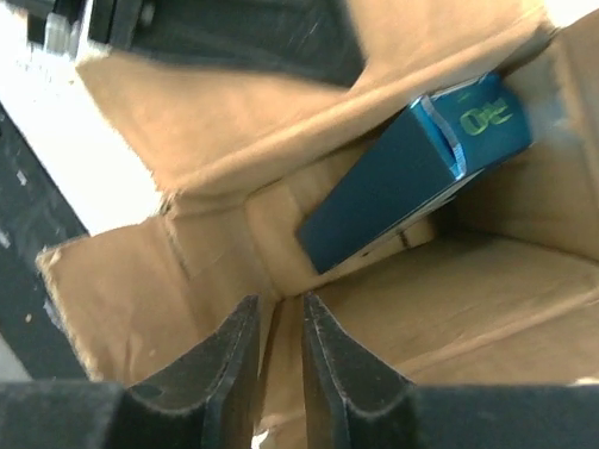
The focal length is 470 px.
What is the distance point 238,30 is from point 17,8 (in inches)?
2.27

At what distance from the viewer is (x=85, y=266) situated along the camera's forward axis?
142 millimetres

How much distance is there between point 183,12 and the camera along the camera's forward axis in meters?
0.128

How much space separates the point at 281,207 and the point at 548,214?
0.684ft

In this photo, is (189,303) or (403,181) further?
(403,181)

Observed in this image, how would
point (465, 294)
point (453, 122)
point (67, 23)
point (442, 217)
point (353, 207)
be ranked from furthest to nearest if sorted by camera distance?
point (442, 217) → point (353, 207) → point (465, 294) → point (453, 122) → point (67, 23)

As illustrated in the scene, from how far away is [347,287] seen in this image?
341 millimetres

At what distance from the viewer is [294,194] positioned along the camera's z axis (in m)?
0.382

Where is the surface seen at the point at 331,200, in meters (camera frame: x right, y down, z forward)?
(0.021, -0.015, 0.304)

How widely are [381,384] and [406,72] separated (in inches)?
4.94

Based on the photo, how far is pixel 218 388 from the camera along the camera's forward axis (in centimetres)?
7.5

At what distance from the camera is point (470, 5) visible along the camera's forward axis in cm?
15.9

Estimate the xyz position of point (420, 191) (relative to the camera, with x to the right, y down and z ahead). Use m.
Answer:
(0.057, -0.016, 0.223)

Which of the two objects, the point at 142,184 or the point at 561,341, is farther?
the point at 142,184

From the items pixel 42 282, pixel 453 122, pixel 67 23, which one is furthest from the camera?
pixel 42 282

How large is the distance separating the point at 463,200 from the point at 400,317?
134mm

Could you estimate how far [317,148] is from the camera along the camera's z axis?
0.220 metres

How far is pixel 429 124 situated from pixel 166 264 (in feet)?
0.405

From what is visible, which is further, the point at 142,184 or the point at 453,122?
the point at 142,184

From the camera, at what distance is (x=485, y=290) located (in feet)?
0.728

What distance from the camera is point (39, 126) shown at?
390 millimetres

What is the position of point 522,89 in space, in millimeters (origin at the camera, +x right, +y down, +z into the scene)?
(96, -58, 205)

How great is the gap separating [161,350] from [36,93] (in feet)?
1.071
